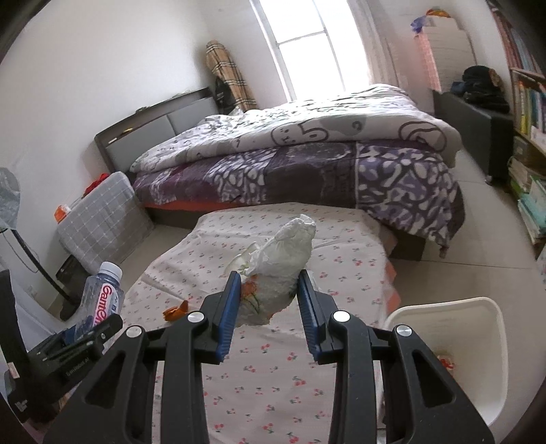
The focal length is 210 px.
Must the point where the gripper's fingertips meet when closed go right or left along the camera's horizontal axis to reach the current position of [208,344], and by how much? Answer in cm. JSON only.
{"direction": "left", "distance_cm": 2.4}

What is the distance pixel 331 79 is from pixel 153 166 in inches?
85.59

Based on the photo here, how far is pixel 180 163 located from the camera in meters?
1.120

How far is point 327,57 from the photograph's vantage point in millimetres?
1811

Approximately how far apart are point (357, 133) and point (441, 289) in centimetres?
53.8

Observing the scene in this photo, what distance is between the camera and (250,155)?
0.752 metres

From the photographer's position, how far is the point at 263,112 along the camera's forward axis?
5.495ft

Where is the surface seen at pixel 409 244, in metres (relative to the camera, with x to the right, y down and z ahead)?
(0.440, 0.057, 0.549)

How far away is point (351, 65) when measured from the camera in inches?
68.38

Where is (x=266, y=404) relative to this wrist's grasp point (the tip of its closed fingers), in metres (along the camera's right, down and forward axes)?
(-0.004, 0.207, 0.080)

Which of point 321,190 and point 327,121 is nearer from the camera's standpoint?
point 321,190

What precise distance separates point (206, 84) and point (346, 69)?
1710mm

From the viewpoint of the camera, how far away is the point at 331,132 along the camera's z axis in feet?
1.910

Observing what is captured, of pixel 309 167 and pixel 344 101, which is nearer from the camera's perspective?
pixel 309 167

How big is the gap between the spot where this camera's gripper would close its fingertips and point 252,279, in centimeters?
2.0

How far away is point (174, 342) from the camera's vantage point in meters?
0.062

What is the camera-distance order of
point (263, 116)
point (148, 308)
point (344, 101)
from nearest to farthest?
point (148, 308) < point (344, 101) < point (263, 116)

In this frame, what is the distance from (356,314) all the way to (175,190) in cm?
94.1

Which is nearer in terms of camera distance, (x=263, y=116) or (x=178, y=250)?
(x=178, y=250)

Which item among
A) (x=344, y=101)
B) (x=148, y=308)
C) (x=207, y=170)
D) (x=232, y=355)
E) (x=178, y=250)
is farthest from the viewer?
(x=344, y=101)

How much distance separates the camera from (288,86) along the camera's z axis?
7.454ft

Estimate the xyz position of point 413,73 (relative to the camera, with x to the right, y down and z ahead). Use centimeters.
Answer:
(150.9, -158.8, 135.1)

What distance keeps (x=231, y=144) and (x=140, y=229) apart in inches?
39.04

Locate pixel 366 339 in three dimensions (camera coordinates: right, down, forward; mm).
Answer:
(35, 40, 61)

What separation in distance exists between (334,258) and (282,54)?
2755 millimetres

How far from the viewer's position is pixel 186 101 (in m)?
1.922

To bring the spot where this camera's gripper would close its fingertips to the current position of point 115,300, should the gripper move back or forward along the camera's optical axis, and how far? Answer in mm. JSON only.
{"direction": "forward", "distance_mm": 46}
